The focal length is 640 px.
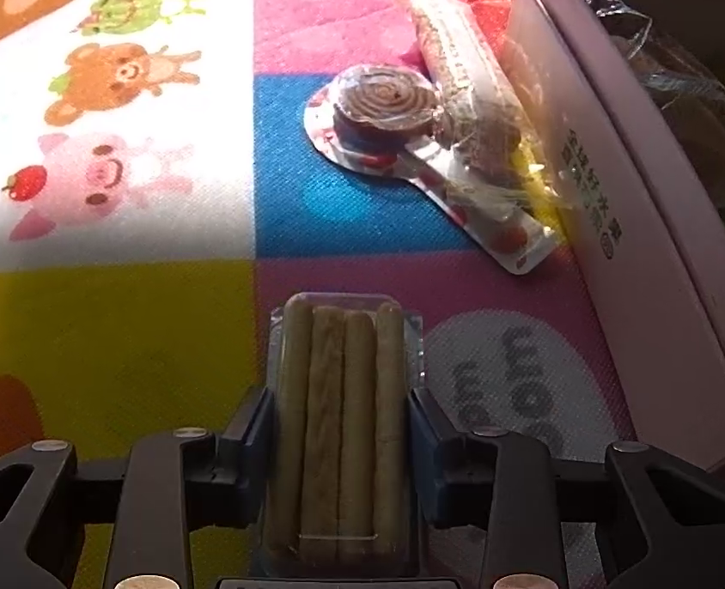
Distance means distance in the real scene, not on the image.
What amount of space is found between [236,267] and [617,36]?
16.1 centimetres

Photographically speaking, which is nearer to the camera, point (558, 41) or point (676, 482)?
point (676, 482)

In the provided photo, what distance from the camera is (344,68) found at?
27.5 cm

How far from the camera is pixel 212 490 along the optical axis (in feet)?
0.312

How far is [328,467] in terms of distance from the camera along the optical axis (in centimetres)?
12.5

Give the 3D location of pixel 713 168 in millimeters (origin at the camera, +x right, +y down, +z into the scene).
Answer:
(120, -41, 192)

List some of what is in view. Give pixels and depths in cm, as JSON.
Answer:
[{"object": "wrapped spiral lollipop", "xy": [387, 106], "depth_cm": 24.2}, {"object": "long wrapped snack bar", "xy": [459, 61], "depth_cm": 24.3}, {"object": "pink cardboard box", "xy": [618, 215], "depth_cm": 18.8}, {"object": "colourful cartoon mat", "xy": [59, 215], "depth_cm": 21.7}]

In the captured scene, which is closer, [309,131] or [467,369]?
[467,369]

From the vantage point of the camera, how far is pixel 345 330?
0.141m

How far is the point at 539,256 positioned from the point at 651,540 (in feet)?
0.530

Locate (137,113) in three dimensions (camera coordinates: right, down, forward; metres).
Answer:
(-0.093, -0.074, 0.248)

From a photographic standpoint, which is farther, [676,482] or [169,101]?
[169,101]

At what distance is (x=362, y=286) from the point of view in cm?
21.2

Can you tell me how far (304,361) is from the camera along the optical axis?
13.6 cm

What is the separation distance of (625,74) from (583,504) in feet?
0.458

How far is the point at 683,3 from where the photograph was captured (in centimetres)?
25.0

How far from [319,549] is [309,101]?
19.2 centimetres

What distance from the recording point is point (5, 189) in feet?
0.737
